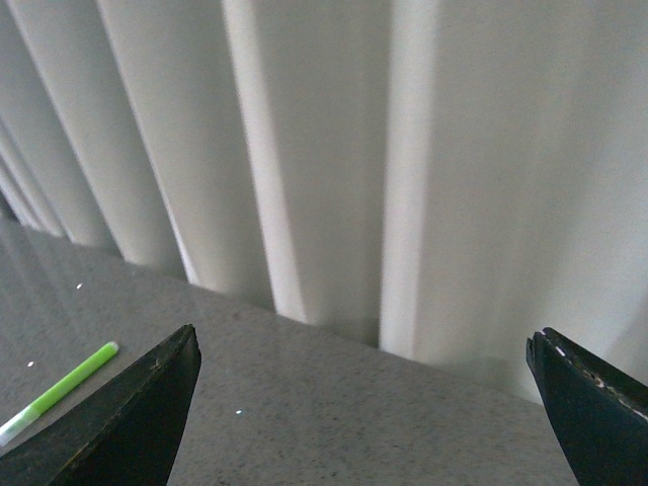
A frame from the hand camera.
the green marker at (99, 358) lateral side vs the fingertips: left
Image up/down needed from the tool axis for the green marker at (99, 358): down
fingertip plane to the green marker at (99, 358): 25 centimeters
